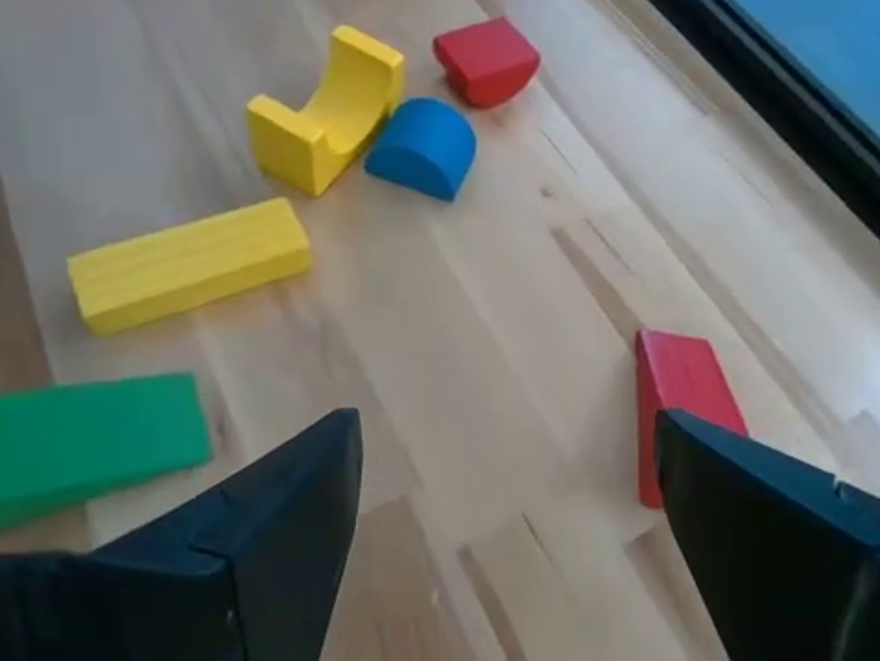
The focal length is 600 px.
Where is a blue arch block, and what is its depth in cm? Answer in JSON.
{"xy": [423, 150], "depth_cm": 22.4}
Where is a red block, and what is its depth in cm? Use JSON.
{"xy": [489, 60], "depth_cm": 25.3}
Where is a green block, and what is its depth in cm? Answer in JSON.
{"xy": [26, 451], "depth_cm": 15.4}
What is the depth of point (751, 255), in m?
0.250
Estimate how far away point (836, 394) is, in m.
0.223
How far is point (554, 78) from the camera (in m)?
0.285
